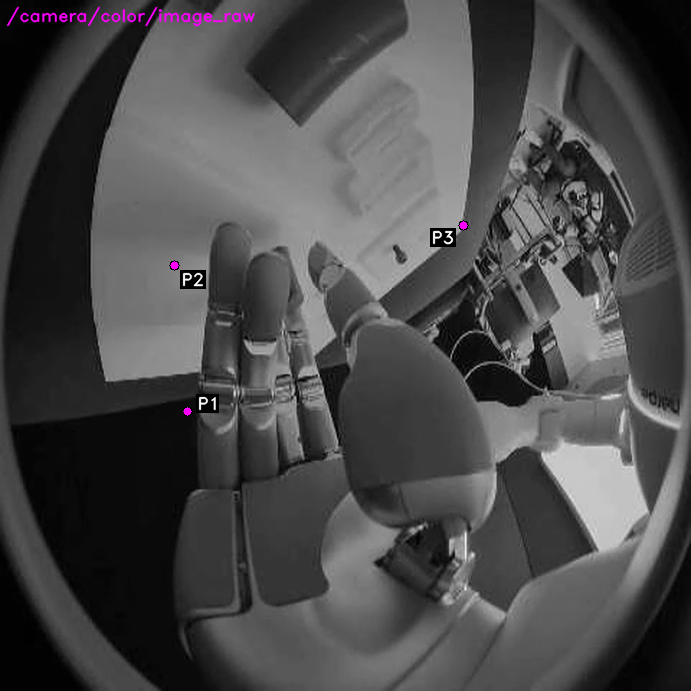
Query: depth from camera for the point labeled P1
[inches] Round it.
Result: 11 inches
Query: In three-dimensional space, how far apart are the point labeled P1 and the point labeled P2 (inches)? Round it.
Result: 11 inches
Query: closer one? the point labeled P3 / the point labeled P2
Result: The point labeled P2
